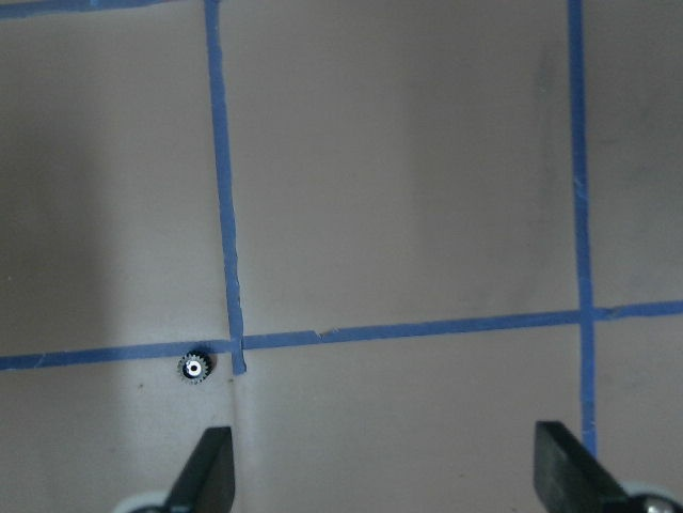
the small dark toothed gear distance from viewpoint (centimeters): 34.9
the small dark toothed gear width estimate (centimeters): 2.4
